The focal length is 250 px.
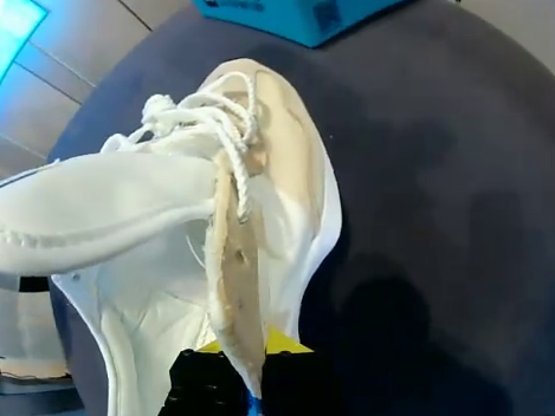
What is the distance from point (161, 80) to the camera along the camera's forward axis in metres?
0.38

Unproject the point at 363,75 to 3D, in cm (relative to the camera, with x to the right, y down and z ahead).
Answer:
(10.1, -15.5, 24.6)

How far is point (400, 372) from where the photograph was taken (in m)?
0.15

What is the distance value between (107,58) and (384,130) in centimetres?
181.7

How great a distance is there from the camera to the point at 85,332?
0.861 ft

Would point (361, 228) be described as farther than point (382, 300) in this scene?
Yes

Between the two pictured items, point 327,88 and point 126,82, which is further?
point 126,82

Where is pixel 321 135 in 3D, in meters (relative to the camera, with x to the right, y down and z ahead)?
(0.044, -0.072, 0.238)

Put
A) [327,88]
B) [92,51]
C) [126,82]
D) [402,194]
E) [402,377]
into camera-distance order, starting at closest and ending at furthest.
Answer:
[402,377] → [402,194] → [327,88] → [126,82] → [92,51]

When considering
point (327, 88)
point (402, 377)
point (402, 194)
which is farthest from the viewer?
point (327, 88)

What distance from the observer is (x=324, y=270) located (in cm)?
19.6

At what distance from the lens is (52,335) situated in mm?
1159

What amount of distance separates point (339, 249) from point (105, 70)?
1.88 meters

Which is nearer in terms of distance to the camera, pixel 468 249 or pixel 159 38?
pixel 468 249

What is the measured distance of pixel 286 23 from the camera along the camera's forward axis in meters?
0.27

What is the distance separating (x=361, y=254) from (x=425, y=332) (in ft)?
0.28

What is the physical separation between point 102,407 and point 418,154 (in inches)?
20.57

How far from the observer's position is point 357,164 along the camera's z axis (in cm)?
21.6

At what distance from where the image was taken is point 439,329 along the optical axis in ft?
0.49

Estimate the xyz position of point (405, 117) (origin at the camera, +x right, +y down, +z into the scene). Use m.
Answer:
(0.128, -0.093, 0.215)

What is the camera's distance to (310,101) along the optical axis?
10.05 inches

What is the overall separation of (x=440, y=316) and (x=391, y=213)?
9.5 cm

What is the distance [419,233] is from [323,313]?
10.3 centimetres
